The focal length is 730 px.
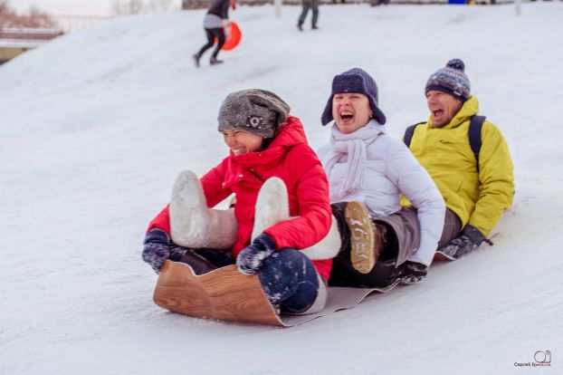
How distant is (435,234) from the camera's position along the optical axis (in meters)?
3.36

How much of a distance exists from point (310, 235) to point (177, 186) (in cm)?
60

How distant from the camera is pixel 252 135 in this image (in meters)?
3.00

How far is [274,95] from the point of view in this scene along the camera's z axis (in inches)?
122

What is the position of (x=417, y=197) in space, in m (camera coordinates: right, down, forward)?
(0.63, 0.04, 3.37)

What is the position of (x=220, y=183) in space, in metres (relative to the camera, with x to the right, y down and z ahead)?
(-0.28, -0.02, 3.29)

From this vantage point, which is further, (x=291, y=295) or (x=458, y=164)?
(x=458, y=164)

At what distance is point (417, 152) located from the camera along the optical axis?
413 cm

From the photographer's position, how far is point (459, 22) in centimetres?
1261

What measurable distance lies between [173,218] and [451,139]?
5.78 ft

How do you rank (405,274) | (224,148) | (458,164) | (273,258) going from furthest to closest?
(224,148)
(458,164)
(405,274)
(273,258)

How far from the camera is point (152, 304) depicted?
3277 millimetres

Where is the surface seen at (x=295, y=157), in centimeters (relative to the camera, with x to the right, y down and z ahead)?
(6, -12, 297)

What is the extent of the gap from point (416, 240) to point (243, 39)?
1024 centimetres

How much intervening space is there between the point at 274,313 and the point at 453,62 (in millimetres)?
2114

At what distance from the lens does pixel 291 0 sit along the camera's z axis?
17203 millimetres

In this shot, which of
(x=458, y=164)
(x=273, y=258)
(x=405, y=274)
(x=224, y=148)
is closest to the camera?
(x=273, y=258)

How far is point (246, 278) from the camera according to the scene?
2.74 m

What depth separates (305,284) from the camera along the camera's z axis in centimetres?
280

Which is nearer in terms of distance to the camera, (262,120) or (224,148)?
(262,120)

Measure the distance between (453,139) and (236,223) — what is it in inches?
58.1

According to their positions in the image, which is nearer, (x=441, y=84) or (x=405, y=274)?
(x=405, y=274)

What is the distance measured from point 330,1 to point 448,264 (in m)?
14.0
